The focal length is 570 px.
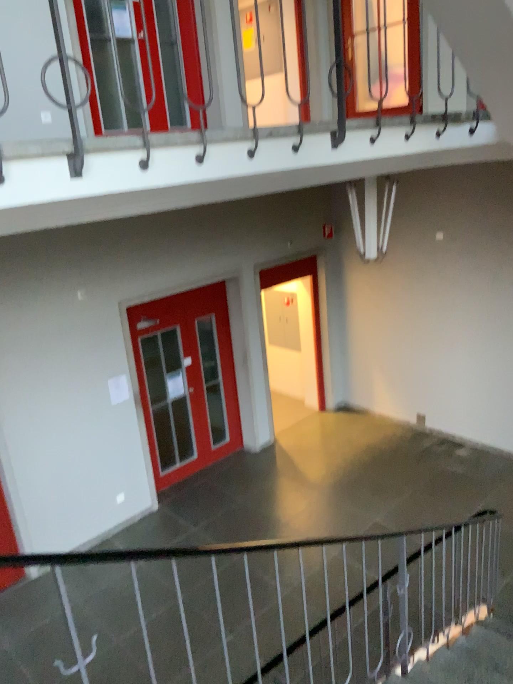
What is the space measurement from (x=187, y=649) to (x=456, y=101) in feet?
11.1

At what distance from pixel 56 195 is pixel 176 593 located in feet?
4.95

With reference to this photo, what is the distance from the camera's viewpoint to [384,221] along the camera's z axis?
4812 millimetres

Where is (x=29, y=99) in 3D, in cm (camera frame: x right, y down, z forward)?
(-76, -79, 193)

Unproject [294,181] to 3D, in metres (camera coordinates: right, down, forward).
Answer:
(0.20, -0.79, 2.94)

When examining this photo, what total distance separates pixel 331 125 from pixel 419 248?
2.21m

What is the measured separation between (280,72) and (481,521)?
3252mm

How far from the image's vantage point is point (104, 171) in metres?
2.23

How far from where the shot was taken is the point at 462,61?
98.8 inches

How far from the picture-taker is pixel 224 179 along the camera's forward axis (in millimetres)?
2561

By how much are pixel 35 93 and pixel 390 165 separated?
83.8 inches

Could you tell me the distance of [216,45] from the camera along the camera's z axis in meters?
2.36

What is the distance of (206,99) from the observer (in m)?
2.41

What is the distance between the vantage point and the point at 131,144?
2.27 meters

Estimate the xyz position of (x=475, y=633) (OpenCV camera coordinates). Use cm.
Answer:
(150, 204, 391)

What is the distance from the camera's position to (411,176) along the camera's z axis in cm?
460

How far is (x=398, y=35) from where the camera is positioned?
309 cm
